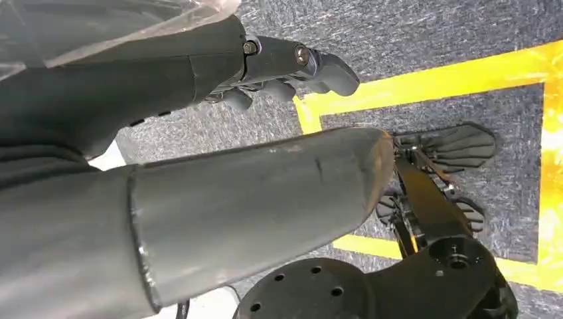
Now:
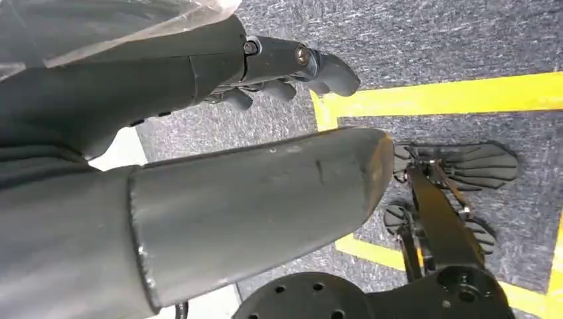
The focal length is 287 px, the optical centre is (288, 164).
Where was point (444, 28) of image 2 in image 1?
[410, 20]
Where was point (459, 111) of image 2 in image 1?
[434, 97]
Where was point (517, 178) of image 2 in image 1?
[495, 155]
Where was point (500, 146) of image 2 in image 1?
[476, 126]
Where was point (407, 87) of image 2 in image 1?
[382, 79]
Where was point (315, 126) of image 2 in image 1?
[299, 127]
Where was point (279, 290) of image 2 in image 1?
[279, 278]
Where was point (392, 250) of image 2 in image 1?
[387, 241]
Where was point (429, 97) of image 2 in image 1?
[404, 87]
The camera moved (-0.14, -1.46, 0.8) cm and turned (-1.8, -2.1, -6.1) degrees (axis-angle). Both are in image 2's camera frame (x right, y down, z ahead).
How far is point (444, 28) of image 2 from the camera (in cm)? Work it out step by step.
Match in image 1: (410, 20)
Lens distortion: small
Without the rotation = (410, 20) rotated by (1.8, 2.1, 6.1) degrees = (440, 21)
Disparity in y = 21 - 28 = -7 px, too small to triangulate
Estimated depth ≈ 43.2 cm
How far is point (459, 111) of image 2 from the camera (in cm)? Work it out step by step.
Match in image 1: (434, 97)
Lens distortion: small
Without the rotation = (434, 97) rotated by (1.8, 2.1, 6.1) degrees = (456, 103)
Disparity in y = 103 - 111 = -8 px, too small to triangulate
Estimated depth ≈ 46.4 cm
